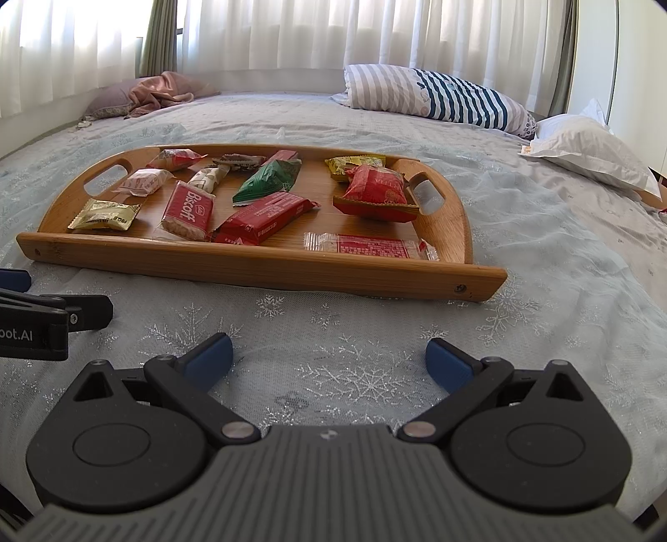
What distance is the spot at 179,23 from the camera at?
About 1.204m from the camera.
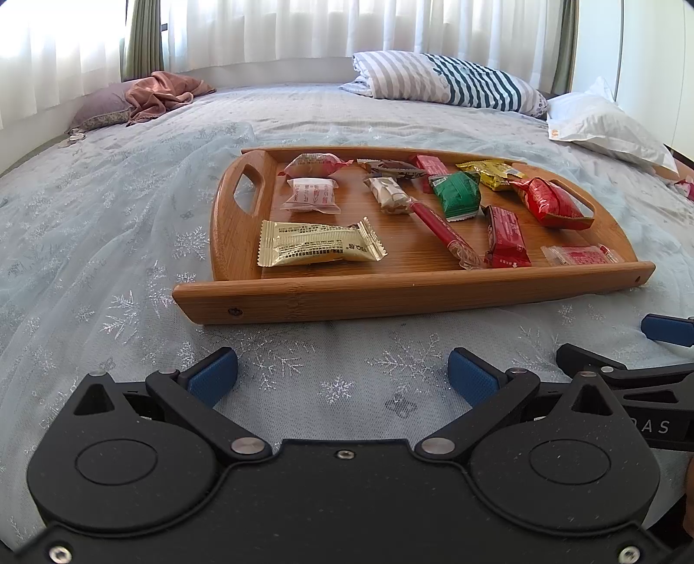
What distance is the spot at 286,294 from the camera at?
About 0.155m from the camera.
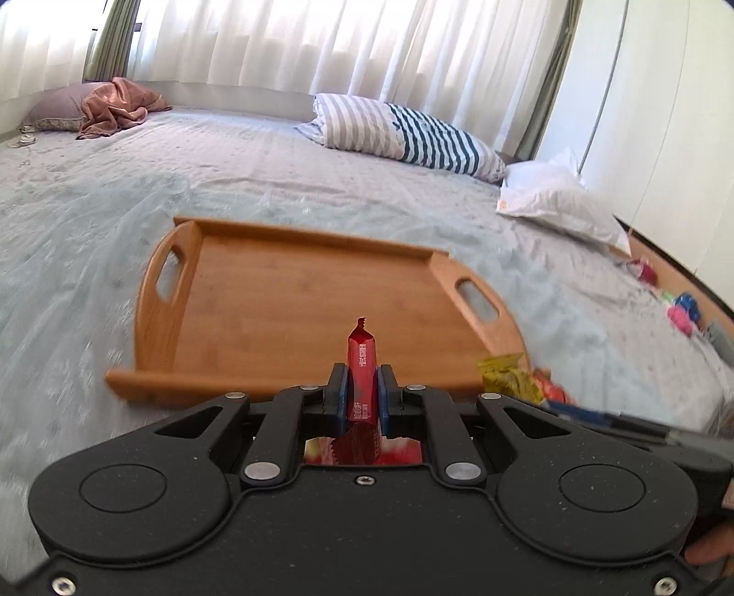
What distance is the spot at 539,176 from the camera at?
About 1.166m from the camera.
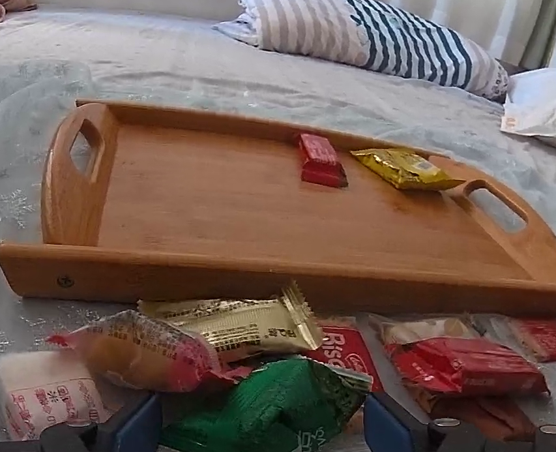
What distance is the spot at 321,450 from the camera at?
About 0.160m from the camera.
